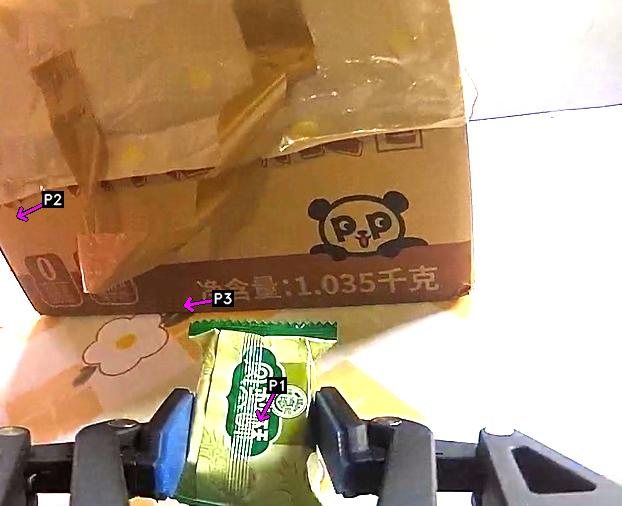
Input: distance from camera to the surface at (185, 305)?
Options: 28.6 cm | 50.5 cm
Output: 28.6 cm
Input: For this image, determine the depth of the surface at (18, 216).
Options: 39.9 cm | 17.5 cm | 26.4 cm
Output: 26.4 cm
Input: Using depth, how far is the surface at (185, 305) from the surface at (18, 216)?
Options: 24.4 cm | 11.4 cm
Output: 11.4 cm
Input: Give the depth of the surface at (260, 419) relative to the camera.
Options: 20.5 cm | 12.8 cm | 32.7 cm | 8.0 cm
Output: 12.8 cm
